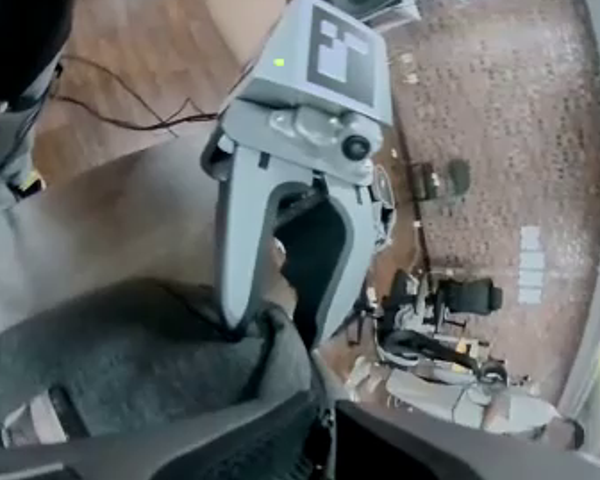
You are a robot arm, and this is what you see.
**From where this photo was taken, how far away is pixel (497, 375)? (Unit: m) Leave out the unit.**
1.27

**If I'm looking through this camera, how far away is pixel (406, 213)? (Unit: m) Leave out the unit.**
3.14

**Pixel (104, 132) or pixel (547, 154): which one is farther away from the camera?**
pixel (547, 154)

**How far does pixel (470, 74) lie from the point of view of this shot? (Unit: m) Leave out the unit.**
2.33

**What's the z-distance of pixel (324, 275) from the camera? (Unit: m) Leave out the unit.**
0.17

**Is pixel (550, 277) less than 1 m from the camera? Answer yes or no.**
no

